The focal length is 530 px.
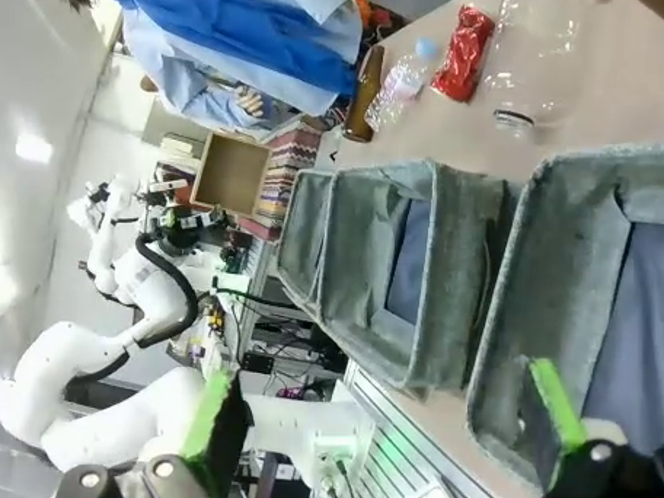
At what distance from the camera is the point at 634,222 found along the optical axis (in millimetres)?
347

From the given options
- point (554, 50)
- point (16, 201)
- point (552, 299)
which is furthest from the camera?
point (16, 201)

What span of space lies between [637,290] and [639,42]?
216mm

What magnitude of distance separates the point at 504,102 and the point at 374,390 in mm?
644

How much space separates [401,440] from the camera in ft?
2.874

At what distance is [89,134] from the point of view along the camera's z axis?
554.0 centimetres

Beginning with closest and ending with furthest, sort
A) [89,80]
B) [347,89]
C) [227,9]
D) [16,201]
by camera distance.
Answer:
[227,9] → [347,89] → [16,201] → [89,80]

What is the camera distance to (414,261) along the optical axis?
68.2 cm

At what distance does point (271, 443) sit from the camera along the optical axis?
98.2 centimetres

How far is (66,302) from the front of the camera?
17.947ft

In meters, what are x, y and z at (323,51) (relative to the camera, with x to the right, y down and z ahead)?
(-0.024, -0.471, 1.198)

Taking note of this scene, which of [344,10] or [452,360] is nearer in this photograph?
[452,360]

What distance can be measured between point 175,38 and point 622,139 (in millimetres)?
1115

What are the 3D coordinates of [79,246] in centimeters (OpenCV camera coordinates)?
(-286.1, 0.0, 548.1)

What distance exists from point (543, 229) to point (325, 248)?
392 mm

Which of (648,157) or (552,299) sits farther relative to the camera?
(552,299)

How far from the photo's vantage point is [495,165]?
0.557 meters

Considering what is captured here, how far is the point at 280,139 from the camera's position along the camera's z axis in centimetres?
256.0

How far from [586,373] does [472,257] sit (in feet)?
0.494

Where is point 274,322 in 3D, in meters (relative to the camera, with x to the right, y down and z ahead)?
(-0.284, 0.360, 2.549)

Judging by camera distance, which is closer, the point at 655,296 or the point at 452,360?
the point at 655,296

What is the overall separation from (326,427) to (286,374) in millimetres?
1604

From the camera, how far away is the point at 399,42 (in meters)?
0.946
